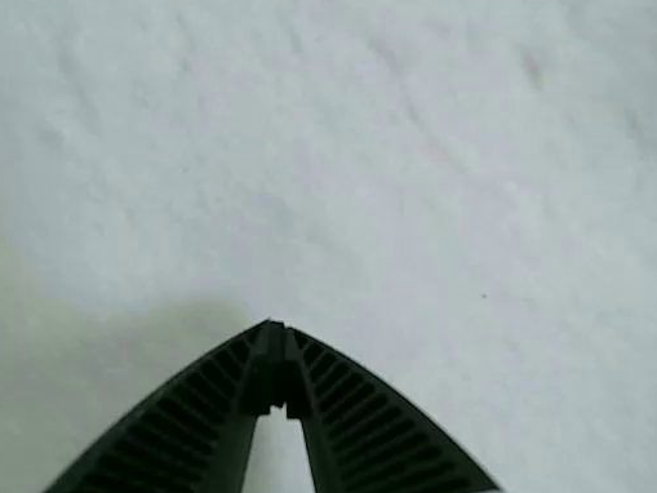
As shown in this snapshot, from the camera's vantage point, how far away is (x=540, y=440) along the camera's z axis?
13.6cm

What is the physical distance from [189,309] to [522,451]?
85mm

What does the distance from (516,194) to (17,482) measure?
0.14 m

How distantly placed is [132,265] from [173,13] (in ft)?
0.22

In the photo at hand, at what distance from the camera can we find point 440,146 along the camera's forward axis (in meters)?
0.15

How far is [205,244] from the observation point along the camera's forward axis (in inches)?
5.64

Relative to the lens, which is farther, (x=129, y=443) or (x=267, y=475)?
(x=267, y=475)

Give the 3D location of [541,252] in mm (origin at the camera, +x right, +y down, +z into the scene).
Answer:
(51, 1, 142)

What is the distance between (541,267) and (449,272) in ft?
0.07

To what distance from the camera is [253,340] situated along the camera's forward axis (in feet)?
0.40

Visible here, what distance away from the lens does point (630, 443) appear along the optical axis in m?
0.14

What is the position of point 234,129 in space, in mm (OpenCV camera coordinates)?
(-24, -30, 148)

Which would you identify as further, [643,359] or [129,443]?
[643,359]

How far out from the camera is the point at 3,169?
14.7 centimetres

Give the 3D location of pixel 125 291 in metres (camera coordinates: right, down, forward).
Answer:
(-0.050, 0.011, 0.141)

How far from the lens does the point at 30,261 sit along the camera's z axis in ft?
0.47

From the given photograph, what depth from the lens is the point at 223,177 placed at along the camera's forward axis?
0.479 feet

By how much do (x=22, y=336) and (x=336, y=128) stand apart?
92mm

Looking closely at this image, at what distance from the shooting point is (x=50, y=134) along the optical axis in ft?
0.49

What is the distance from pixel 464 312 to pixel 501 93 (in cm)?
5.6
